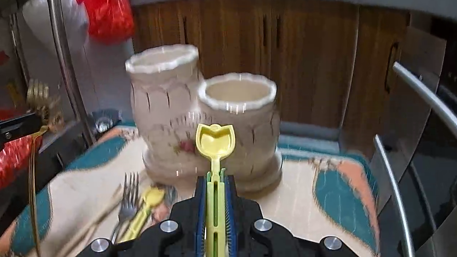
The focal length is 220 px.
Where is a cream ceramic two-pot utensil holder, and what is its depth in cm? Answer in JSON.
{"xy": [227, 106], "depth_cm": 20.3}
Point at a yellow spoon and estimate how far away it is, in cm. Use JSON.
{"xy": [152, 196], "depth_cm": 26.2}
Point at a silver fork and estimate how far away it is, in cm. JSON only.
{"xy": [130, 198], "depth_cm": 26.3}
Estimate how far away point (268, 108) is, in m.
0.211
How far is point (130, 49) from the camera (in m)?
1.208
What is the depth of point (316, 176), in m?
0.269
